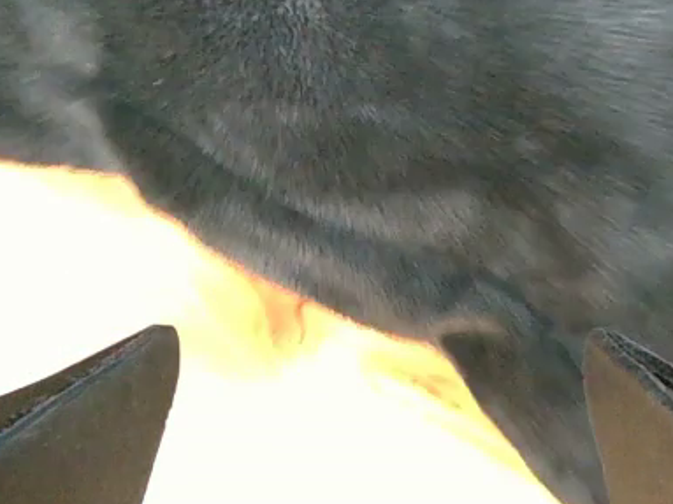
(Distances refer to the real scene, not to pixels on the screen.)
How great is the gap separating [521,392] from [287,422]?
14.6 centimetres

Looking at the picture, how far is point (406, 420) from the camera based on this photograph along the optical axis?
12.09 inches

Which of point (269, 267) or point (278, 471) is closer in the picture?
point (269, 267)

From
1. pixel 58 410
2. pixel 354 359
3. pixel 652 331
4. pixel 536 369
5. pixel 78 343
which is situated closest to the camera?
pixel 58 410

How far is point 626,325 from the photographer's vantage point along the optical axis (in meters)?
0.139

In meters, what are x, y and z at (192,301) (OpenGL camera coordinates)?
(-0.058, -0.020, -0.289)

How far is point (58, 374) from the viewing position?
0.117m

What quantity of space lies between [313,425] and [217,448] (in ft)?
0.135

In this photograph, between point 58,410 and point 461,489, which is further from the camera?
point 461,489

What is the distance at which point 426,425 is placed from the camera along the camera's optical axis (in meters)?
0.309

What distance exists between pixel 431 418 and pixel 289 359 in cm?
7.2

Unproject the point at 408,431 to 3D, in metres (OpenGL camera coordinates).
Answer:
(0.033, -0.081, -0.307)

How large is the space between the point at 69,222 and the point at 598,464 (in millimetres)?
214

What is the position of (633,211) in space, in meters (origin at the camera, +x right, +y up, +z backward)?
(0.055, 0.008, -0.122)

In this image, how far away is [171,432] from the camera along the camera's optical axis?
28.4 cm

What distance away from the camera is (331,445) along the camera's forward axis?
0.299 meters

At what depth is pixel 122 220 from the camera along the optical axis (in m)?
0.284

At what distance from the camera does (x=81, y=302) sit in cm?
27.9

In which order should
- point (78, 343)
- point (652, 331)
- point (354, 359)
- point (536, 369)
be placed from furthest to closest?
point (354, 359), point (78, 343), point (536, 369), point (652, 331)

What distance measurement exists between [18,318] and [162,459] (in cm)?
7.8

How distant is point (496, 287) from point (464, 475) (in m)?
0.190

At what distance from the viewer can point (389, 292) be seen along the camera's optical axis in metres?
0.159

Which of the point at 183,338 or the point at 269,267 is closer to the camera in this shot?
the point at 269,267
